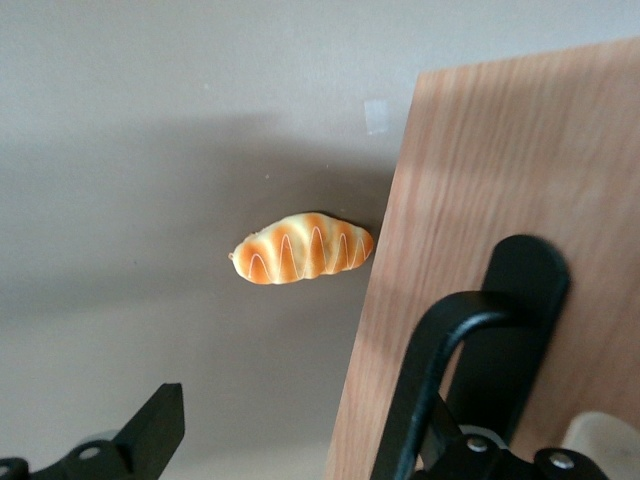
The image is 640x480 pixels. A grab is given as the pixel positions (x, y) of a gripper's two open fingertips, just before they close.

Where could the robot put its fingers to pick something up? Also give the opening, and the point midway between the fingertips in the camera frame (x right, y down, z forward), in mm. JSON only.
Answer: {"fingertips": [[303, 201], [306, 280]], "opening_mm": 80, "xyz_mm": [-17, -4, 373]}

